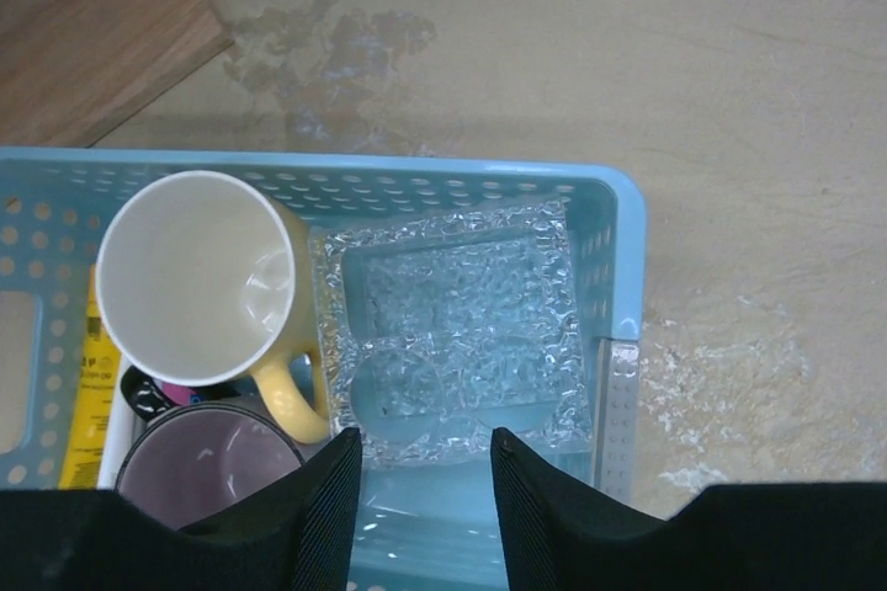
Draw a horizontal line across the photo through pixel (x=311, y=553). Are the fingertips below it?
No.

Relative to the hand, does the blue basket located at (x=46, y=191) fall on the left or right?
The blue basket located at (x=46, y=191) lies to the gripper's left.

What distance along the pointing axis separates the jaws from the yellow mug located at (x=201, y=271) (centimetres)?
In the gripper's forward direction, the gap from the tips to the yellow mug located at (x=201, y=271) measures 11.1 cm.

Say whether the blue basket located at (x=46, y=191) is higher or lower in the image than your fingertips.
The blue basket located at (x=46, y=191) is higher in the image.

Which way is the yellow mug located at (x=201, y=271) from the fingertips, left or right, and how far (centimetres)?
To line the gripper up with the yellow mug located at (x=201, y=271), it needs to move 10.5 cm left.

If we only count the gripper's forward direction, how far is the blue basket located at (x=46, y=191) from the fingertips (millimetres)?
Measured along the approach axis, the fingertips are short of the blue basket located at (x=46, y=191) by 151 mm.

